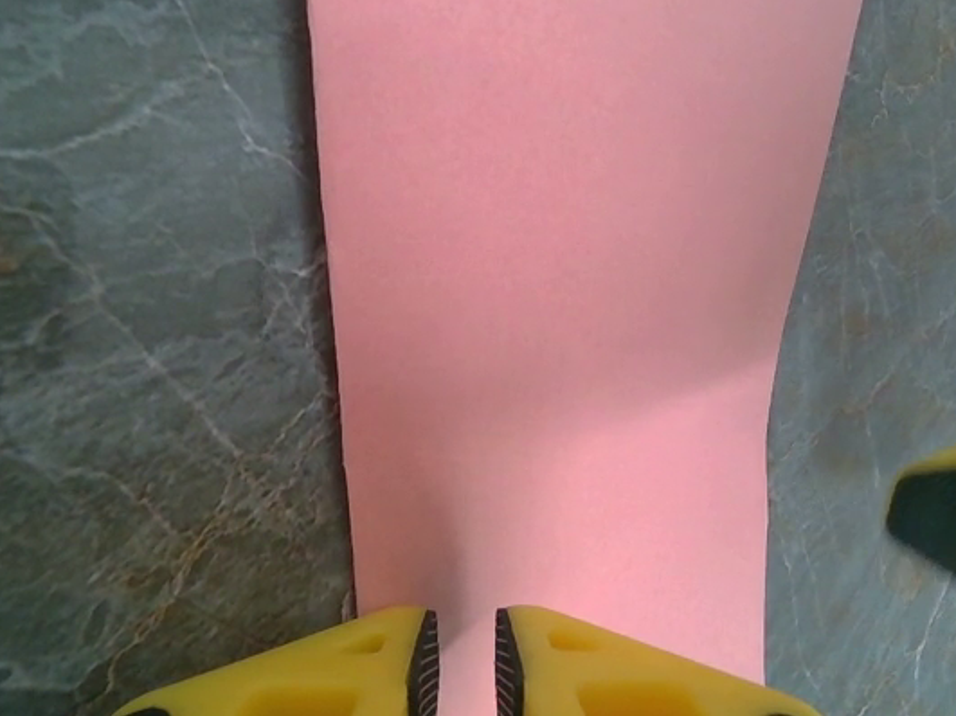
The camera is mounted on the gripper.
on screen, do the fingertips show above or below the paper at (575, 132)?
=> below
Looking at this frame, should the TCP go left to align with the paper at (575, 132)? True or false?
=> false
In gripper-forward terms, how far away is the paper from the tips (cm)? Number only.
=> 3.5
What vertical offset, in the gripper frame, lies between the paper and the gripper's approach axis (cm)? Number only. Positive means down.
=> -6.0
